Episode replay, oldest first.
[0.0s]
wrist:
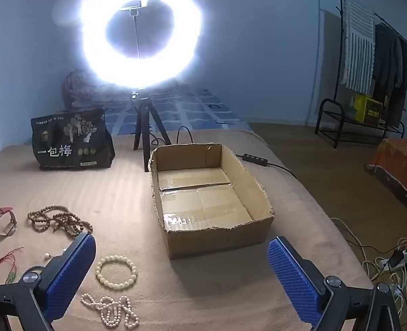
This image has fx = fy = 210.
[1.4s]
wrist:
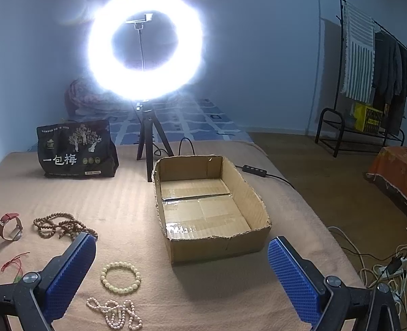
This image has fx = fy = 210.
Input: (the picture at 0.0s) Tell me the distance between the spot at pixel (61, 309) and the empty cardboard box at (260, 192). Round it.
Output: I get 33 centimetres.
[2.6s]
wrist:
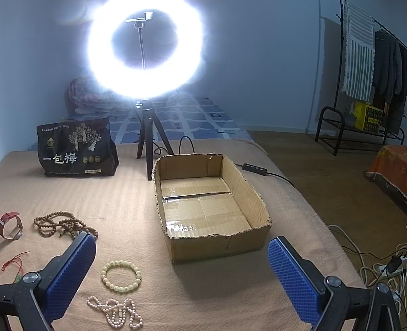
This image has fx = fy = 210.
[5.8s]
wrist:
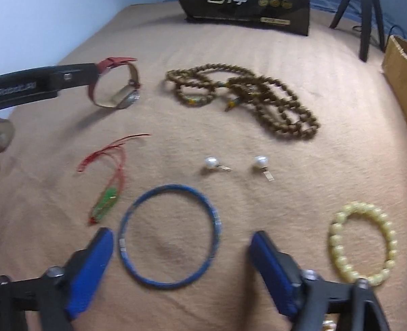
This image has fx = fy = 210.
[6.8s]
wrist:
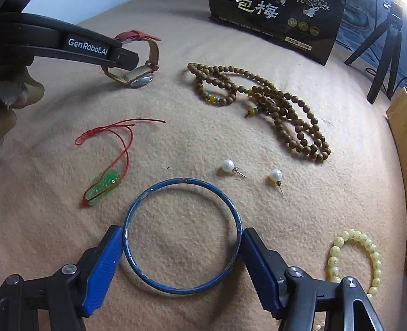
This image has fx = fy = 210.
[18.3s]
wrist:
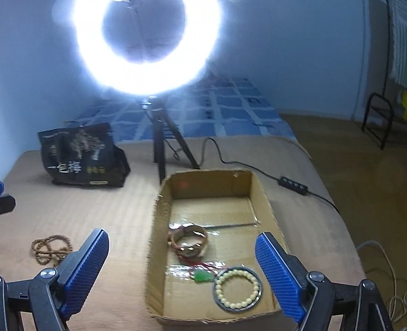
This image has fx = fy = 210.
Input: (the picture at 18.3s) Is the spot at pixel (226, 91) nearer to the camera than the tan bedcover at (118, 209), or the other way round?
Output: The tan bedcover at (118, 209) is closer.
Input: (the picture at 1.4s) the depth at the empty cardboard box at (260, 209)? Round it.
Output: The depth is 35 centimetres.
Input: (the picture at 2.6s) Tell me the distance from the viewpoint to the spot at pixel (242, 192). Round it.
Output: The spot at pixel (242, 192) sits about 43 centimetres away.
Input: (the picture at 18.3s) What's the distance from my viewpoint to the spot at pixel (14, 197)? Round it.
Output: That's 41 centimetres.
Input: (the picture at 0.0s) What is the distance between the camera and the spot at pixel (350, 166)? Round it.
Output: Maybe 134 centimetres.
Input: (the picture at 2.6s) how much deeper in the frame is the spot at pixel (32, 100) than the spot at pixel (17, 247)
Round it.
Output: Estimated 46 centimetres.
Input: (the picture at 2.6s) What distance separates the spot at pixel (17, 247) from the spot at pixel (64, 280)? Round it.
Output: Roughly 37 centimetres.
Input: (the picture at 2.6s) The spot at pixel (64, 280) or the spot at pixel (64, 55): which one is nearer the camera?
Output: Closer: the spot at pixel (64, 280)
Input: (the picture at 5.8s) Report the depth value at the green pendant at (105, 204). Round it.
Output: It's roughly 15 centimetres from the lens.
